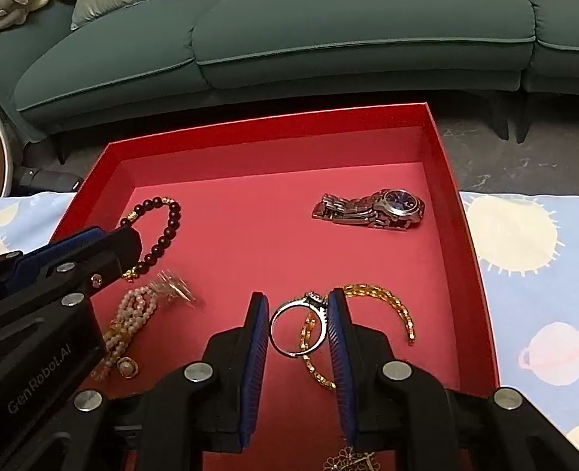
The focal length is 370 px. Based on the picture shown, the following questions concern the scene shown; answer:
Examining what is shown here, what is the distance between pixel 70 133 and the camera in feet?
4.375

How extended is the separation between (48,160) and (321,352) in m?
1.479

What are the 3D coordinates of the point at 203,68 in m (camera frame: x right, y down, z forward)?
(-0.187, -0.357, 0.721)

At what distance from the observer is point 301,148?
9.80 inches

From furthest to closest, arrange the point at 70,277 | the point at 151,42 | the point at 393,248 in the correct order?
the point at 151,42 > the point at 393,248 > the point at 70,277

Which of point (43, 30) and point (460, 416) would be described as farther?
point (43, 30)

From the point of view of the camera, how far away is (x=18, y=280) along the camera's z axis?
116 millimetres

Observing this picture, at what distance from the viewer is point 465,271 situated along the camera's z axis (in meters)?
0.149

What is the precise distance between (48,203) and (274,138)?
24.7 cm

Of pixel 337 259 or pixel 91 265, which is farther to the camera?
pixel 337 259

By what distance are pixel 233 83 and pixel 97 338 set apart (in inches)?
29.42

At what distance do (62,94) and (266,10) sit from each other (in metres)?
0.608

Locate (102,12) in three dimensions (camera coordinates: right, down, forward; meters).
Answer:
(-0.635, -0.730, 0.950)

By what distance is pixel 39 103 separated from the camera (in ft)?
2.800

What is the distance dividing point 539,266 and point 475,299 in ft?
0.257

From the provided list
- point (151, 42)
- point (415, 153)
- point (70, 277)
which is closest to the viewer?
point (70, 277)

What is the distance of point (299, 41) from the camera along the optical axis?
2.055 ft

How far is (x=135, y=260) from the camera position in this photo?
15.0 centimetres

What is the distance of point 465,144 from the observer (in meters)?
0.802

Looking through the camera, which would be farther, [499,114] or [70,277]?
[499,114]

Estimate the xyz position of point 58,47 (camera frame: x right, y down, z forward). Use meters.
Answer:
(-0.733, -0.571, 0.876)

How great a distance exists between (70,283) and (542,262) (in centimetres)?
22.5

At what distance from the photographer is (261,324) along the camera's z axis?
0.106 m
